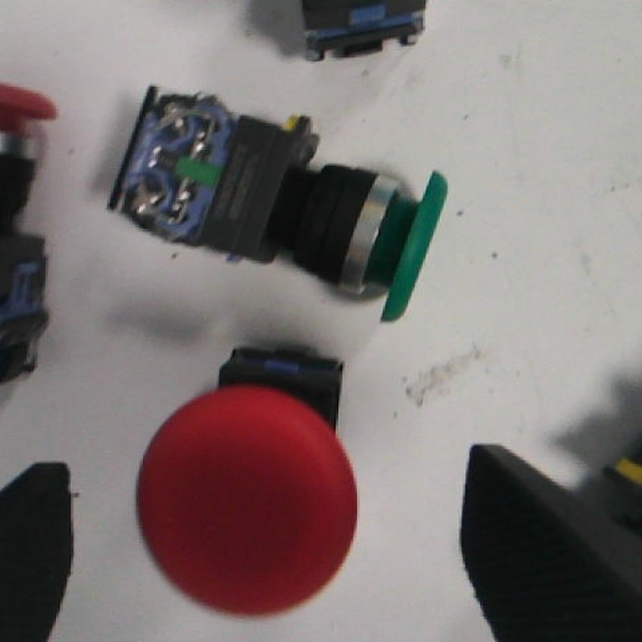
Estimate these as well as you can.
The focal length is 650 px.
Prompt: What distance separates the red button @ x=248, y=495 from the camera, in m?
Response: 0.111

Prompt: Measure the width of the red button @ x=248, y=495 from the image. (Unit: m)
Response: 0.037

